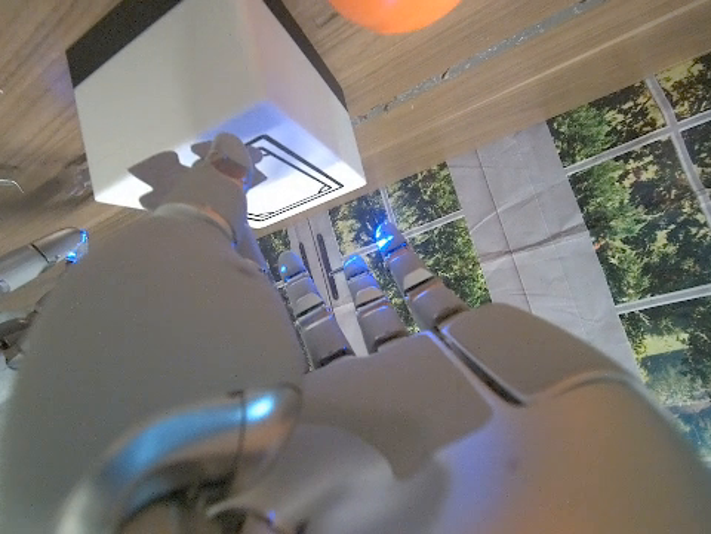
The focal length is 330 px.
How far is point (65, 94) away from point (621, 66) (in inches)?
22.30

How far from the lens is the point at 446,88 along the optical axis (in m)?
0.346

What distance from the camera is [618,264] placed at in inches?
19.68

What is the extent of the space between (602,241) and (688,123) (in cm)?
16.6

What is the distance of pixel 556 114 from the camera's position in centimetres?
52.2

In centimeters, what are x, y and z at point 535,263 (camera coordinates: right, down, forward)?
(27.4, -0.4, 53.4)

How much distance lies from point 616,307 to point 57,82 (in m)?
0.650

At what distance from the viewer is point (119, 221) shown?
1.337 feet

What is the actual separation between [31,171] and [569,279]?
0.649 meters

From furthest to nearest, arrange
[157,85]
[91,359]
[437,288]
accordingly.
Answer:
[157,85] → [437,288] → [91,359]

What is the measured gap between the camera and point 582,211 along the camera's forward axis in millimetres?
516

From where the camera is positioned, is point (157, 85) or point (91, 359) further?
point (157, 85)

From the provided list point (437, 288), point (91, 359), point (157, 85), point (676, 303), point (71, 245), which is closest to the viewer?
point (91, 359)

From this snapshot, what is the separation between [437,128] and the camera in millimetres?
435

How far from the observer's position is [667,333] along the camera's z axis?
0.480 m

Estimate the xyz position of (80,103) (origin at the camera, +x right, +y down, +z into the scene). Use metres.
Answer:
(-0.152, -0.083, 0.174)

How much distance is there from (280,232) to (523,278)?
453 mm

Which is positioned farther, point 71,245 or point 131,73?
point 71,245

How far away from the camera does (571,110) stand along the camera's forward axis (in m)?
0.526

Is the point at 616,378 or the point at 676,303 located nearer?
the point at 616,378

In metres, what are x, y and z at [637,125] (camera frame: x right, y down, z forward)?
(0.388, -0.180, 0.497)

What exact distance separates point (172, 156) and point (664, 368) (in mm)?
625

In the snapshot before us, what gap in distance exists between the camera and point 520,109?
0.461 metres
